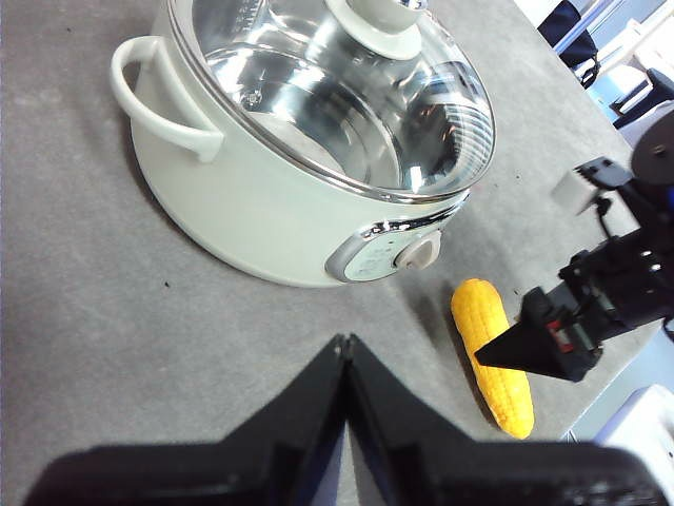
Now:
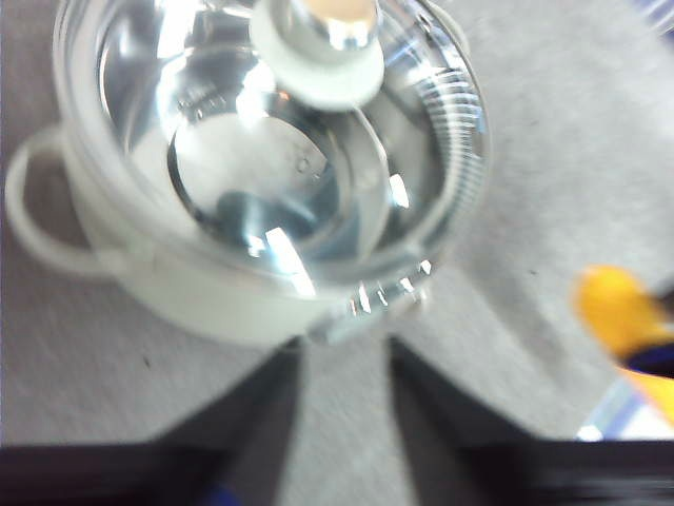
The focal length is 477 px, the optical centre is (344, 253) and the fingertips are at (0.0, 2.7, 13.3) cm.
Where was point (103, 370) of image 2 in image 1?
[126, 281]
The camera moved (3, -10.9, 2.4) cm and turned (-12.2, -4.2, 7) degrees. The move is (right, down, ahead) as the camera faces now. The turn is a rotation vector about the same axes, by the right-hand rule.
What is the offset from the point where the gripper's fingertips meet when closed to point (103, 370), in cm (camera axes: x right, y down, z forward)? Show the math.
Same point in image 1: (126, 281)
Lens distortion: small
Corrected for the turn = (126, 281) rotated by (12.2, 4.2, -7) degrees = (165, 204)
Shift in y = 204 - 370 = -166 px
Pixels from centre = 204 - 253 = -49 px
Depth = (focal length * move down - pixels from centre * move ahead) / shift = (477 * (-10.9) - (-49) * 2.4) / (-166) = (-5199.3 - (-117.6)) / (-166) = -5081.7 / (-166) = 30.6 cm
Right of the camera ≈ -15.3 cm
Down from the camera ≈ 7.4 cm
Offset = (right, down, depth) - fingertips = (-15.3, 7.4, 30.6) - (0.0, 2.7, 13.3) = (-15.3, 4.7, 17.3) cm
Would the fingertips close on that exact spot? no
